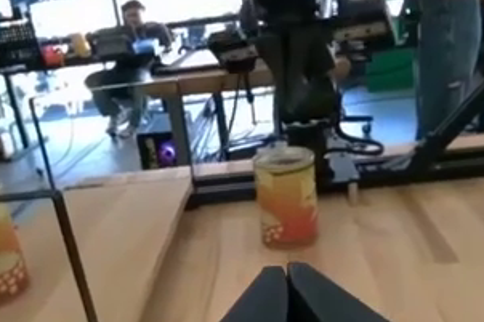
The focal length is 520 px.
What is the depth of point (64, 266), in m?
0.508
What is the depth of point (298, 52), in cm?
50.3
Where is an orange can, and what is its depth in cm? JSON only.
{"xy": [284, 164], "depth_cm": 54.5}
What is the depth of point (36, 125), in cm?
365.2
